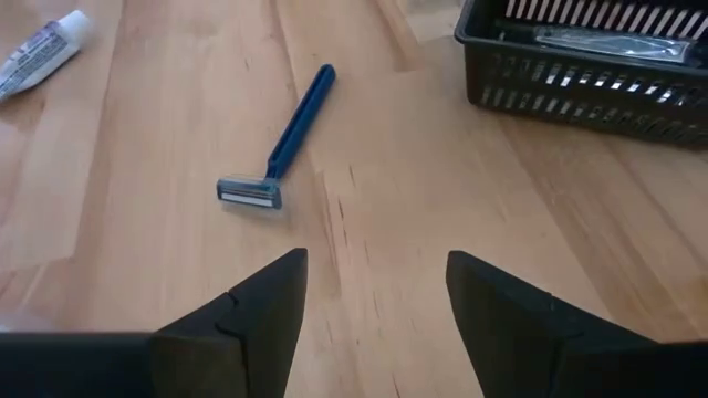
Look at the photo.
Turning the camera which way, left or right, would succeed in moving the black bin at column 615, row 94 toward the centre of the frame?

Right

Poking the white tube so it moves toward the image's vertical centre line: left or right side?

Left

